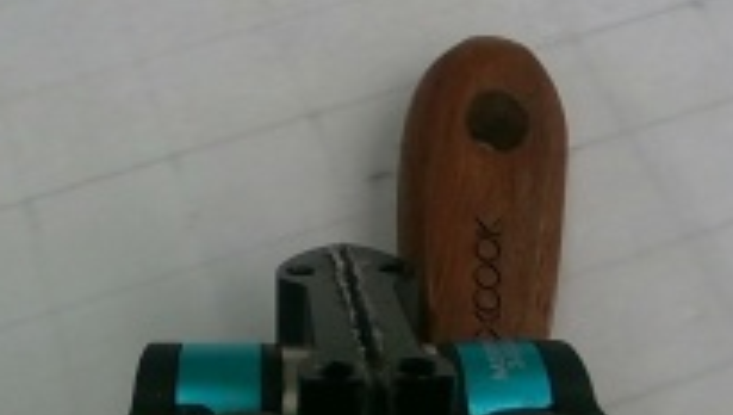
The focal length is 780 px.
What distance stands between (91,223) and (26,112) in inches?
0.93

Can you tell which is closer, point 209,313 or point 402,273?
point 402,273

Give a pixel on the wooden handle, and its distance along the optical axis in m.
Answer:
(484,194), 0.098 m

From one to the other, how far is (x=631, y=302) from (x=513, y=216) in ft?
0.110

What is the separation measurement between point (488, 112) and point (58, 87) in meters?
0.071

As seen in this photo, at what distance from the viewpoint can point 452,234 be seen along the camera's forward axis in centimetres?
9.6

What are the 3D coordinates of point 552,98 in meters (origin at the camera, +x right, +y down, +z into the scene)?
(0.024, -0.014, 0.108)

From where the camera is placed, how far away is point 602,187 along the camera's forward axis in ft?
0.421

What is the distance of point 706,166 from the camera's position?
13.2 cm

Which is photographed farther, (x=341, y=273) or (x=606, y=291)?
(x=606, y=291)

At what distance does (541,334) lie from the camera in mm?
95

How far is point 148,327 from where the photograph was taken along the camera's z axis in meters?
0.110

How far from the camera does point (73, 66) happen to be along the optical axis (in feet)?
0.422

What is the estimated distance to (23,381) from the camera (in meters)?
0.105

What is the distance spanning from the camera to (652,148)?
0.435 ft

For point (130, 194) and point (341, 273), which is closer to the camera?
point (341, 273)

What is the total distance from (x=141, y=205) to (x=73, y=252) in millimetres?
13

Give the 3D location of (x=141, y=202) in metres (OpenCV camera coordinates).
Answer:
(-0.035, -0.001, 0.119)
